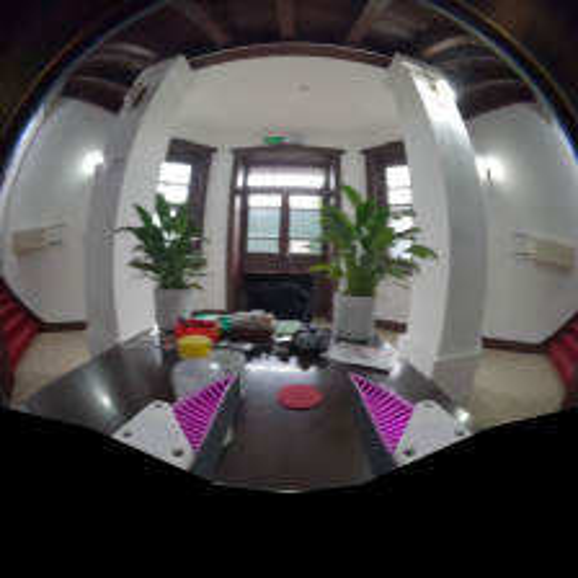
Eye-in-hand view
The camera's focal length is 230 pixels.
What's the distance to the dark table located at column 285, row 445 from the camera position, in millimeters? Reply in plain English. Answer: The dark table located at column 285, row 445 is at a depth of 273 millimeters.
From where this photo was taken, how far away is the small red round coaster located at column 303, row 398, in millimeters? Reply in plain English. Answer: Measured from the camera, the small red round coaster located at column 303, row 398 is 403 millimeters away.
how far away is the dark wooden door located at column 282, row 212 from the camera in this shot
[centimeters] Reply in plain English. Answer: In this image, the depth of the dark wooden door located at column 282, row 212 is roughly 381.1 centimeters.
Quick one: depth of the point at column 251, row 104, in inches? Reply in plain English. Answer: In this image, the depth of the point at column 251, row 104 is roughly 91.9 inches.
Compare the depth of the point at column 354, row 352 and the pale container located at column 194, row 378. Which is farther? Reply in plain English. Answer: As for the point at column 354, row 352 and the pale container located at column 194, row 378, the farther away is the point at column 354, row 352.
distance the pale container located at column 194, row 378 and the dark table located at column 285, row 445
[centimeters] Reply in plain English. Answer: A straight line from the pale container located at column 194, row 378 to the dark table located at column 285, row 445 would be 17.3 centimeters long.
